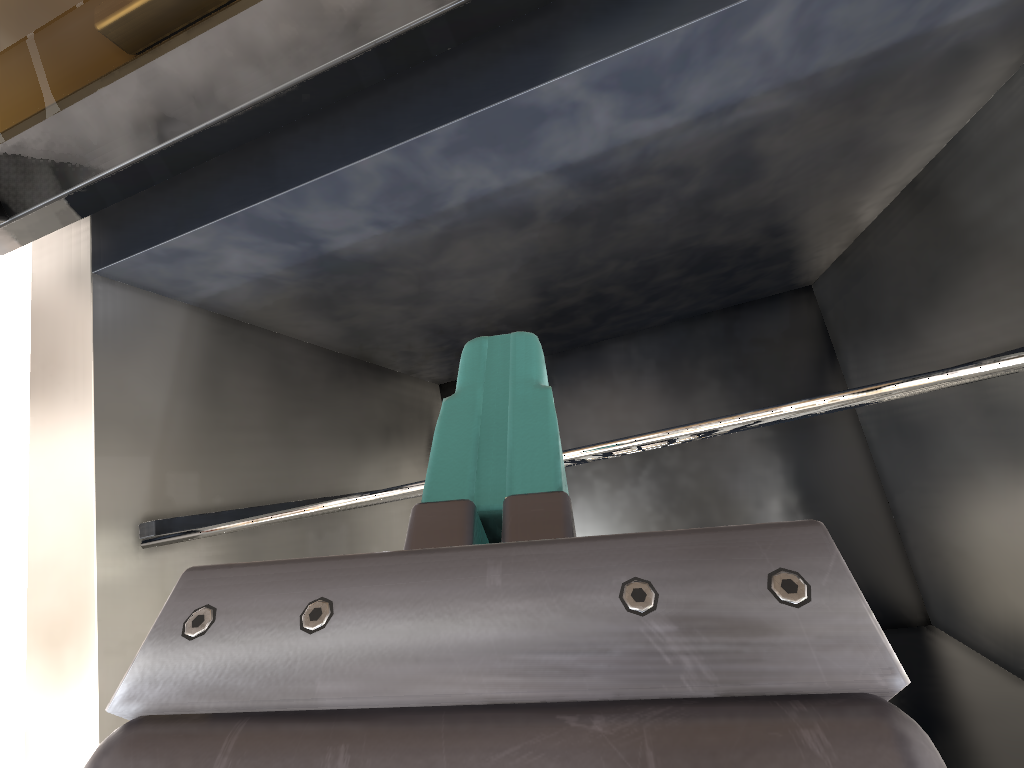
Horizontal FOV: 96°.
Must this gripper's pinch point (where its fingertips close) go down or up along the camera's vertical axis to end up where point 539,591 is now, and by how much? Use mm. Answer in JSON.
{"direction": "down", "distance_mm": 26}

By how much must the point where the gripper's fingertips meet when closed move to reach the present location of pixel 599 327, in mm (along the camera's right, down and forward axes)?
(128, -84, 549)

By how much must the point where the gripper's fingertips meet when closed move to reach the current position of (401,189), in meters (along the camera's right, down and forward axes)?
(-0.070, -0.124, 0.163)

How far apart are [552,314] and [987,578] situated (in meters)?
0.52

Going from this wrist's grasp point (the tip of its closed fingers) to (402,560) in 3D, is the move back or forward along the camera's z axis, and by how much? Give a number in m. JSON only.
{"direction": "back", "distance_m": 0.064}

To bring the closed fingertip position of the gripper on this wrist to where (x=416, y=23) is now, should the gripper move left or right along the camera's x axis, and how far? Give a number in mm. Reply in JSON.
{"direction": "left", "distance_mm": 43}

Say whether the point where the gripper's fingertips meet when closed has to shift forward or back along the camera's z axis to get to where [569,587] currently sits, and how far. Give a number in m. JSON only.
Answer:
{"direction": "back", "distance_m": 0.071}

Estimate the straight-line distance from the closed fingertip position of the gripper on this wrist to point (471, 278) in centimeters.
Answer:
32.5

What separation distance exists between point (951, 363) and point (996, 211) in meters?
0.15

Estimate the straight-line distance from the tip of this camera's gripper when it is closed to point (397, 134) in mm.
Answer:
199

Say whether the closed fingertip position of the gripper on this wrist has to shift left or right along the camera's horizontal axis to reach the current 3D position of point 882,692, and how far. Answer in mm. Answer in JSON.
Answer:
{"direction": "right", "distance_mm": 39}

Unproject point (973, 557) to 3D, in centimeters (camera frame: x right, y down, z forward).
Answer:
(47.0, 17.7, 47.2)

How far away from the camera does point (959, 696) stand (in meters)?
0.44

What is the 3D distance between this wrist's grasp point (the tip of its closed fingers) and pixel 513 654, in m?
0.08

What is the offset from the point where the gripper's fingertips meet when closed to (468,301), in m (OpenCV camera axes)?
(-0.046, -0.088, 0.359)

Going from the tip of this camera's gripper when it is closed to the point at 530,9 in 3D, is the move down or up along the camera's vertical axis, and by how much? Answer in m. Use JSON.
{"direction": "up", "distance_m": 0.181}

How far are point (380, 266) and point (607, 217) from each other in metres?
0.19

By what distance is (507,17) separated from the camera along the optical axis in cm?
22.4

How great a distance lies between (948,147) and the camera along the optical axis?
14.62 inches

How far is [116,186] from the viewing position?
270 millimetres
